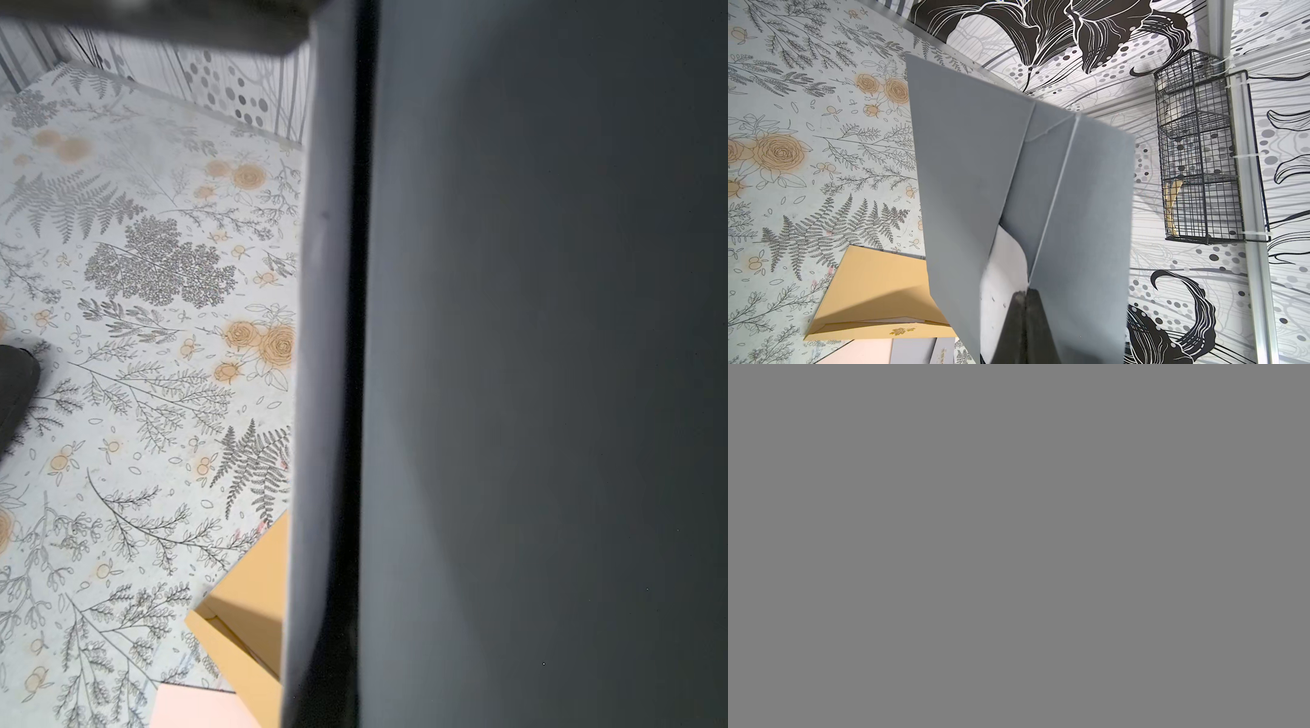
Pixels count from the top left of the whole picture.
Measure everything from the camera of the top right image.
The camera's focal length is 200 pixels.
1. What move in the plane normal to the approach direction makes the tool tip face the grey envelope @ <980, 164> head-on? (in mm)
Left: 21 millimetres and up: 49 millimetres
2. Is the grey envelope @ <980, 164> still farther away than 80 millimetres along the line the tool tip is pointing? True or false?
False
